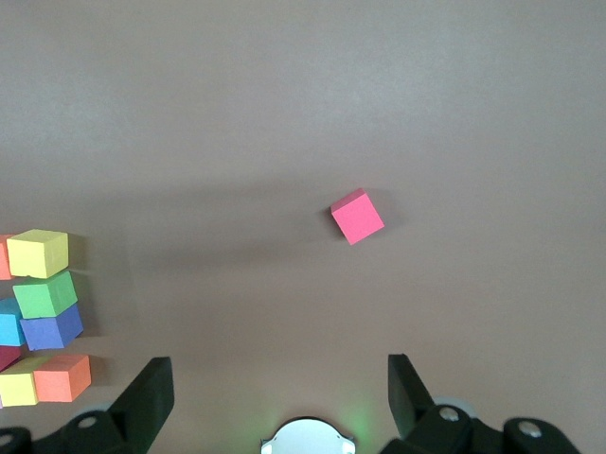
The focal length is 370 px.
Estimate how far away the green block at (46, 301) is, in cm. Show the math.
Actual size: about 6.4 cm
Edge pixels: (42, 279), (50, 316)
Apparent size = sqrt((50 - 42)^2 + (316 - 279)^2) = 38 px
Depth = focal length * actual size / apparent size = 370 * 6.4 / 38 = 62.3 cm
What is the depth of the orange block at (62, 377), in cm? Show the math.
Actual size: about 8.1 cm
Edge pixels: (62, 355), (62, 401)
Apparent size = 401 - 355 = 46 px
Depth = focal length * actual size / apparent size = 370 * 8.1 / 46 = 65.2 cm
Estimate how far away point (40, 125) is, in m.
0.587
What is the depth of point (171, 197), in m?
0.612
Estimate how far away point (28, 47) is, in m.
0.557
